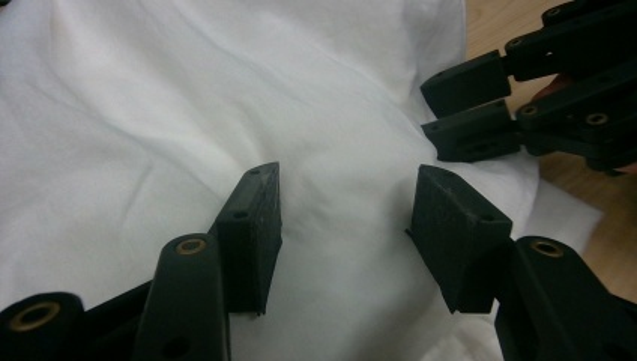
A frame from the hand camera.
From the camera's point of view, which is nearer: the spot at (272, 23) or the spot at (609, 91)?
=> The spot at (609, 91).
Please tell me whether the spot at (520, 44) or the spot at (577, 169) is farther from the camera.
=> The spot at (577, 169).
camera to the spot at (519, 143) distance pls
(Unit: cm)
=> 14.6 centimeters.
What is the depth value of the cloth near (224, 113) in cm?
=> 17.9 centimeters.
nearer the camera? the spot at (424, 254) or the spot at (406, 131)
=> The spot at (424, 254).
